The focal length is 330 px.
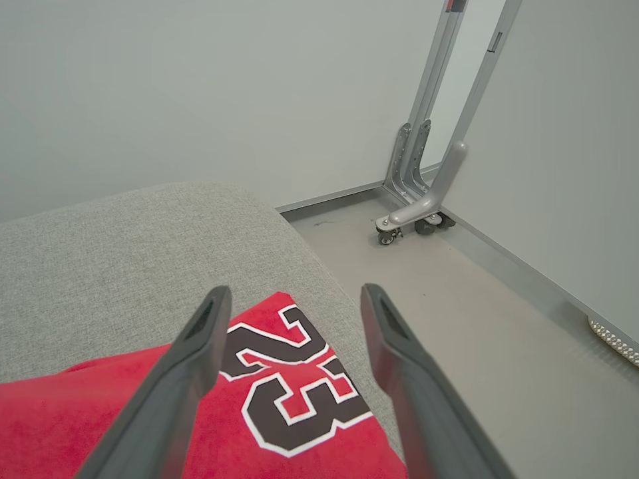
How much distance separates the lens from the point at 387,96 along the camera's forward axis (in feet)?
2.554

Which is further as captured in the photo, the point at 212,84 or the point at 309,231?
the point at 309,231

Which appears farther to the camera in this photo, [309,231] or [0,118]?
[309,231]

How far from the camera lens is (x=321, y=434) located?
15.0 cm

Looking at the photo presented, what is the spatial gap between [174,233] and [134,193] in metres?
0.097

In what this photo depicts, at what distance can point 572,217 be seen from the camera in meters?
0.603

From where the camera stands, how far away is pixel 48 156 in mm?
487

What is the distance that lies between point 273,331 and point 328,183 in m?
0.693

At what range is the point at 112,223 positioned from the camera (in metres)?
0.289

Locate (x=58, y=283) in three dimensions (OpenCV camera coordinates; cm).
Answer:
(-19.3, 3.2, 22.4)

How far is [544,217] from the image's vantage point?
0.642 metres

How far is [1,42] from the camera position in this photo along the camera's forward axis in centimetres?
38.6

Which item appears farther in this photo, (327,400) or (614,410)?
(614,410)

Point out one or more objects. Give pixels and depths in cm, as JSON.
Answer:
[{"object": "floor", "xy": [465, 319], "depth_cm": 70.9}, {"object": "garment", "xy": [64, 412], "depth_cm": 12.0}]

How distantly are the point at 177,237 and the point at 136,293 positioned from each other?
7.0 cm

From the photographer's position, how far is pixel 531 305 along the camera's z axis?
76.4 centimetres

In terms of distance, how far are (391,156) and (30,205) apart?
0.803 meters

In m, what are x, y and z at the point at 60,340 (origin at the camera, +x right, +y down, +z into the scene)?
(-0.164, 0.063, 0.189)
